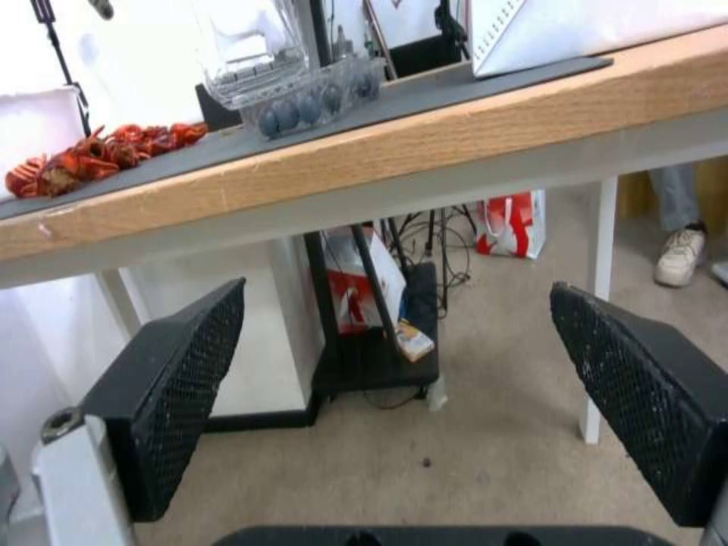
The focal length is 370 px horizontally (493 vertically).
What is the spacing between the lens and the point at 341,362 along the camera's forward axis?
128.8 cm

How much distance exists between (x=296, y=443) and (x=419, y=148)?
3.520 ft

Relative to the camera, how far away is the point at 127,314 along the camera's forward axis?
1.070 meters

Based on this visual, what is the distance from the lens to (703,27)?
0.254m

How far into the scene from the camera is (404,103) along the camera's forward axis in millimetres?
292

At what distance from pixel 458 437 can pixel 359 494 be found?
302mm

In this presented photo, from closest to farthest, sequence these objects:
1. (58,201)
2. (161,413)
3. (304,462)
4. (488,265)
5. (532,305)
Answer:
(161,413)
(58,201)
(304,462)
(532,305)
(488,265)

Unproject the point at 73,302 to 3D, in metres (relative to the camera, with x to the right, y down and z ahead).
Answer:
(-0.979, 0.063, 1.216)

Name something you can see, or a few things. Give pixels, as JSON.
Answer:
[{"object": "takeout container", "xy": [304, 87]}]

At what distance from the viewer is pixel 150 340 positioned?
86mm

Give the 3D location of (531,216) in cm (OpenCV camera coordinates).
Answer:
(73.1, -20.0, 162.6)

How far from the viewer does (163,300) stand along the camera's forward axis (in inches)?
44.55

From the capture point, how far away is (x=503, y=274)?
1.642 metres

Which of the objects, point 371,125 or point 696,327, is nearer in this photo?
point 371,125

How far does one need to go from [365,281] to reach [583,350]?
3.839 ft

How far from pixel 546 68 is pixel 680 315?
1.341 metres

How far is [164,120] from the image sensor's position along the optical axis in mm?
912

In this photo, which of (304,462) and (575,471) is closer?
(575,471)
